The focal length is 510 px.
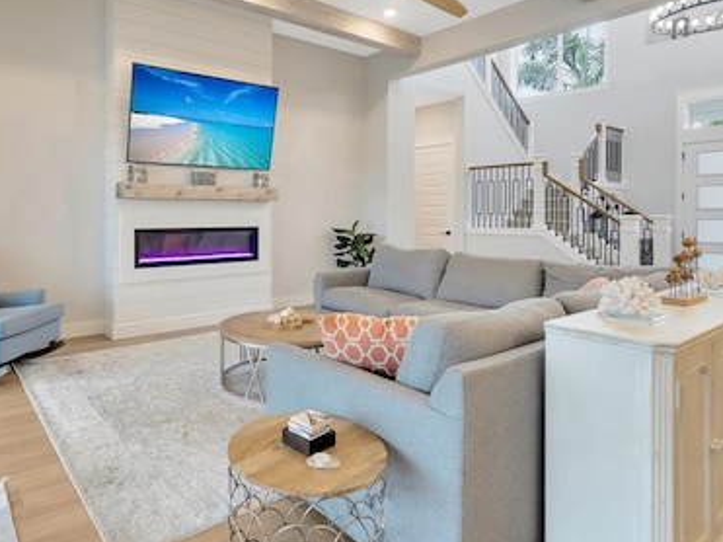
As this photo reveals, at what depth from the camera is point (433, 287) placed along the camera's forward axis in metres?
4.75

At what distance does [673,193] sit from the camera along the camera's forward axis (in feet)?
28.8

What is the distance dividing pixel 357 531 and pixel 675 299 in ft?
5.04

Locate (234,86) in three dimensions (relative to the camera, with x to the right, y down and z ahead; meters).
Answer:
(-1.37, -1.97, 5.10)

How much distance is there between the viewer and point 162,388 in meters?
3.42

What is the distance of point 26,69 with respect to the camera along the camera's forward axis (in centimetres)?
398

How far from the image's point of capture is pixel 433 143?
852 cm

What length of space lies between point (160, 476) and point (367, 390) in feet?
4.03

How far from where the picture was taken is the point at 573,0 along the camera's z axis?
16.3 feet

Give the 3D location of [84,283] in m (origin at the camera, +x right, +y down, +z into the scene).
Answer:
(-2.70, 0.13, 4.59)

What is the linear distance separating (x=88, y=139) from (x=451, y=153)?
18.2 feet

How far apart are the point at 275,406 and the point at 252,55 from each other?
4391mm

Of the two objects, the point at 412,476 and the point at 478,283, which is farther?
the point at 478,283

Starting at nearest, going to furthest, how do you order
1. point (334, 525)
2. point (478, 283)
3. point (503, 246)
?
1. point (334, 525)
2. point (478, 283)
3. point (503, 246)

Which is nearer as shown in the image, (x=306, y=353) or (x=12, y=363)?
(x=306, y=353)

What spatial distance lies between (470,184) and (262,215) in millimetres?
3898

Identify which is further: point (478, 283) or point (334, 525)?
point (478, 283)

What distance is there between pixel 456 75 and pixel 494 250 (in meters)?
2.71

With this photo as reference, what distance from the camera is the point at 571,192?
23.8ft

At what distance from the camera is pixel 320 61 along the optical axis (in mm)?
6538

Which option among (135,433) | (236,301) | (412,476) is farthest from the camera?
(236,301)

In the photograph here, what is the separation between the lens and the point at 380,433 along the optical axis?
1829 millimetres

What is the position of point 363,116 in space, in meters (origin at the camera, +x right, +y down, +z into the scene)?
(-0.02, -2.22, 7.14)
